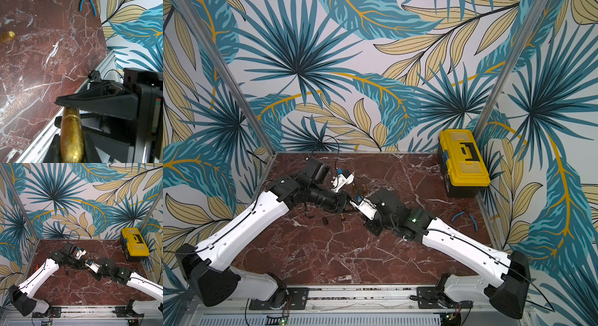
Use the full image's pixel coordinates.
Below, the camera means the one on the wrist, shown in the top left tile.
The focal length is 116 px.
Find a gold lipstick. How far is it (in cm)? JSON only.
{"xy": [71, 139], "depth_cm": 7.7}
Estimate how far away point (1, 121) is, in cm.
29.0
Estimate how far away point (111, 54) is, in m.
0.712
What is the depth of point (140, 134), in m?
0.106
